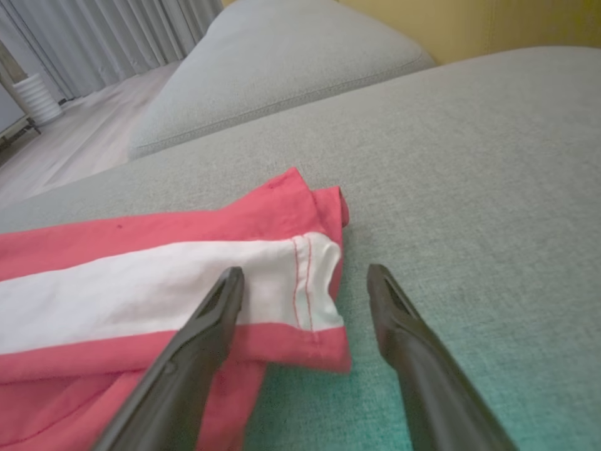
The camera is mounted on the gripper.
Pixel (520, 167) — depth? 0.17 m
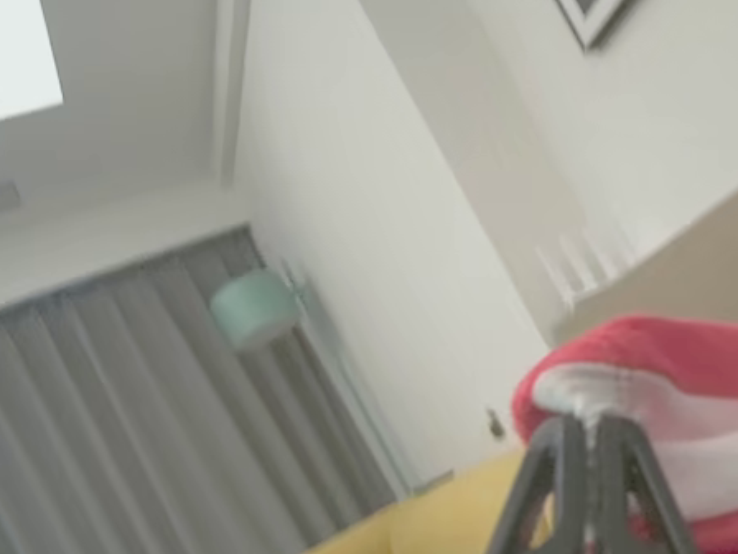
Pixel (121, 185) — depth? 3.68 m
